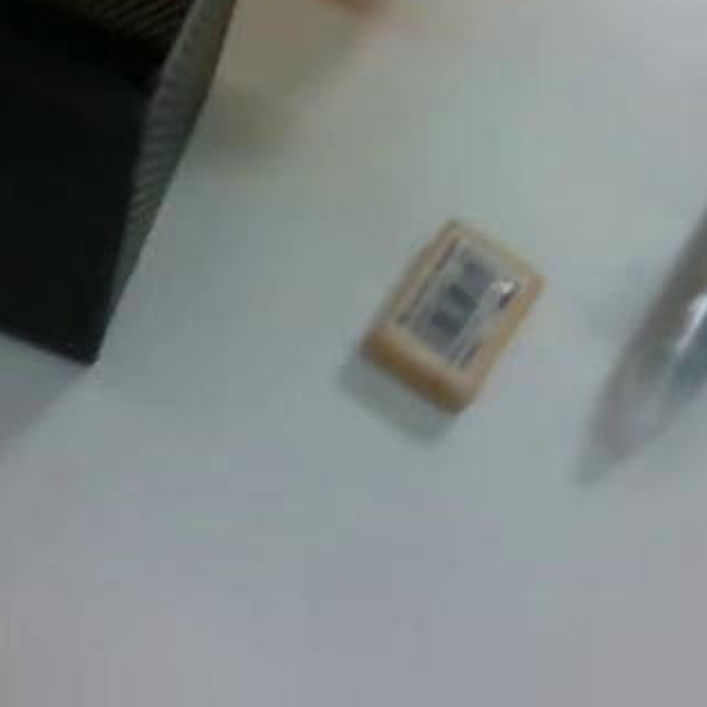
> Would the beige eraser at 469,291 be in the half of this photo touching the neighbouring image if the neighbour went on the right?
yes
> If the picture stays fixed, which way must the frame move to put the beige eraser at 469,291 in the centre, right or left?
right
